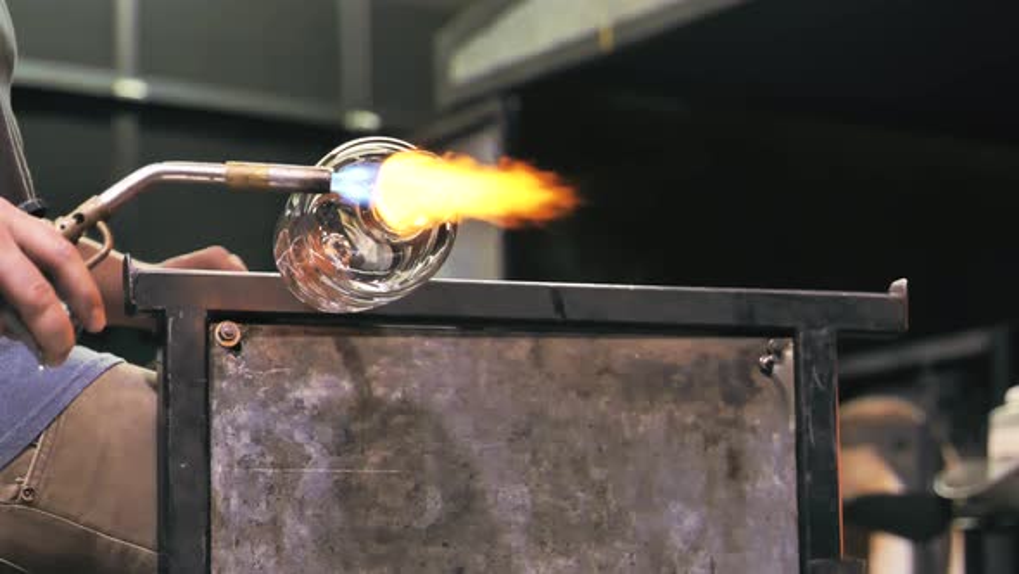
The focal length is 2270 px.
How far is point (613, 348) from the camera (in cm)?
185.6
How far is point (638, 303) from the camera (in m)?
1.859
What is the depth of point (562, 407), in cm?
182.9
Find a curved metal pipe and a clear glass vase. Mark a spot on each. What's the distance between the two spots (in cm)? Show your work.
Curved metal pipe: at (190, 175), depth ≈ 170.2 cm
Clear glass vase: at (354, 237), depth ≈ 173.8 cm
Difference across the image ≈ 12.9 cm
Depth difference = 173.8 − 170.2 = 3.6 cm
Straight-line distance = √(difference across the image² + depth difference²) = √(12.9² + 3.6²) = 13.4 cm
